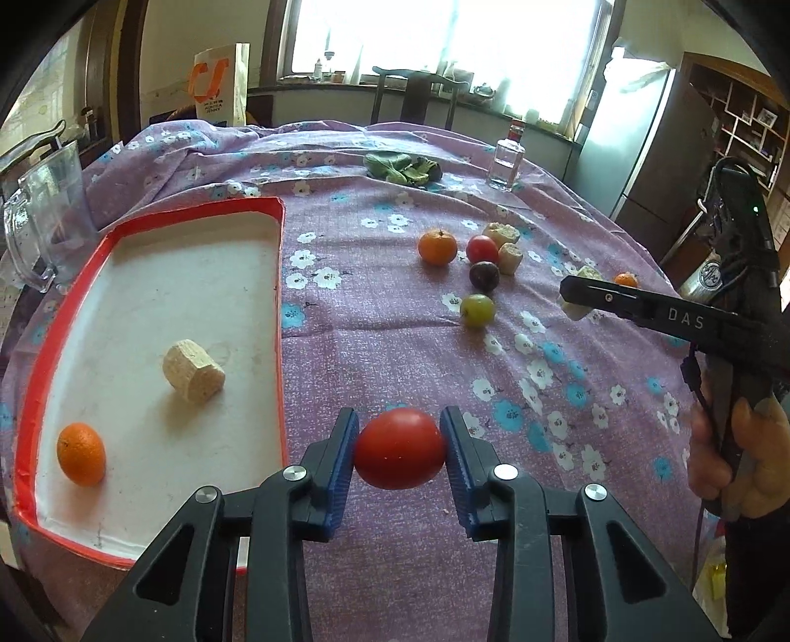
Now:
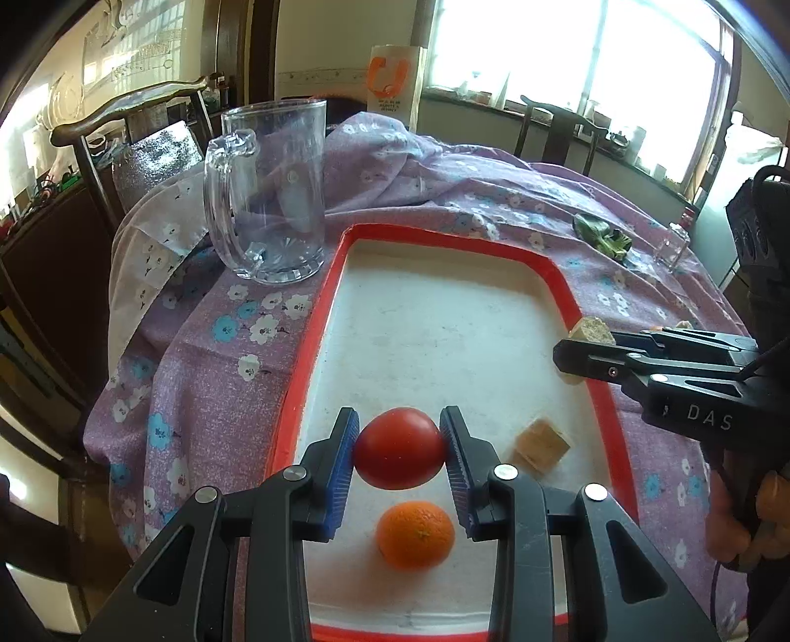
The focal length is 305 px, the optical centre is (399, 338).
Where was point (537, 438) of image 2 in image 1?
[171, 364]
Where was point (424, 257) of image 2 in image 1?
[167, 235]
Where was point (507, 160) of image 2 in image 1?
[337, 129]
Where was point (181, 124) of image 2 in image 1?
[42, 172]
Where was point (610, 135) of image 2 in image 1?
[474, 88]
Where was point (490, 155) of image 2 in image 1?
[317, 128]
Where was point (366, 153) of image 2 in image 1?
[149, 161]
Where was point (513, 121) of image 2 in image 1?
[368, 93]
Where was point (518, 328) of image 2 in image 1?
[226, 272]
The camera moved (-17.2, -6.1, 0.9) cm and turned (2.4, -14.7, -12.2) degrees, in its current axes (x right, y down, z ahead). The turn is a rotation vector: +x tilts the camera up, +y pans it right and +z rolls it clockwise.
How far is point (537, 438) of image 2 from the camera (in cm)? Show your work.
In image 1: (171, 364)
Lens distortion: too large to triangulate
Depth by eye ≈ 15.7 cm
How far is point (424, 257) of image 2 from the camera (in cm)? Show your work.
In image 1: (167, 235)
Lens distortion: too large to triangulate
Depth by eye ≈ 28.2 cm
